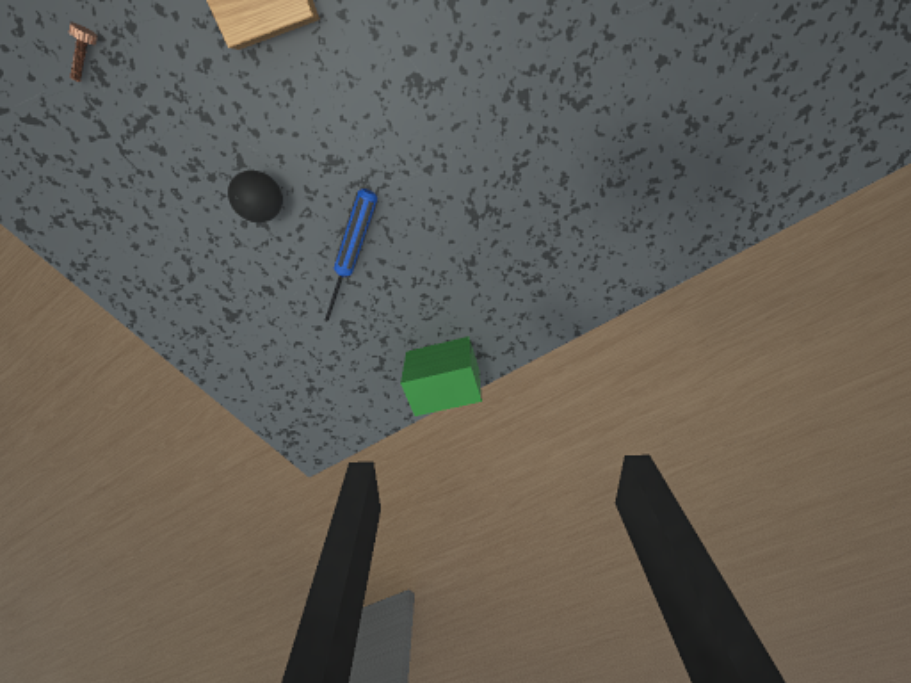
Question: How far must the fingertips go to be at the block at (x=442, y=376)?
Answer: approximately 0.27 meters

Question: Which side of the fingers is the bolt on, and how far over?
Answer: 0.27 meters to the left

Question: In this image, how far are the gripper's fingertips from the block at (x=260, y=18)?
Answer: approximately 0.33 meters

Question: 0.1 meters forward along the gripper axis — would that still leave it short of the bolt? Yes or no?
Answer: yes

